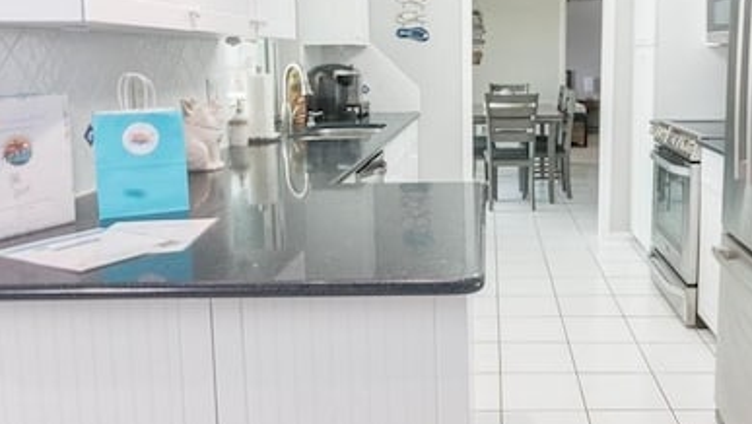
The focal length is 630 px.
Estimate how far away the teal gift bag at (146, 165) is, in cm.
154.3
